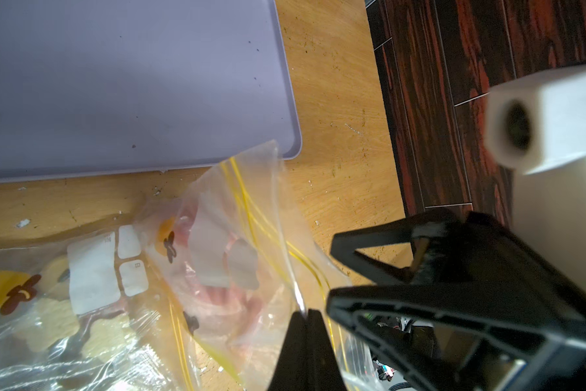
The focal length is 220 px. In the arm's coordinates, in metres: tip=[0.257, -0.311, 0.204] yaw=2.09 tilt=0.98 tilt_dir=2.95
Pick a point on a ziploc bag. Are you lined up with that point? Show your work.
Ziploc bag: at (84, 326)
Spot straight below the gripper: (269, 310)
Offset right in the picture ≈ -0.065 m
Offset up in the picture ≈ -0.023 m
Picture right, in the arm's axes = (cos(yaw), sin(yaw)) = (cos(2.09), sin(2.09)) = (-0.496, 0.868)
Picture up, in the arm's axes = (-sin(yaw), cos(yaw)) = (-0.868, -0.496)
Move = offset right × picture right + offset up × picture up = -0.065 × (-0.496, 0.868) + (-0.023) × (-0.868, -0.496) = (0.052, -0.045) m
New position = tip + move = (0.257, -0.311) + (0.052, -0.045) = (0.309, -0.356) m
Distance to move = √(0.052² + (-0.045)²) = 0.069 m
Lined up (within 0.02 m)? 0.069 ≥ 0.02, so no
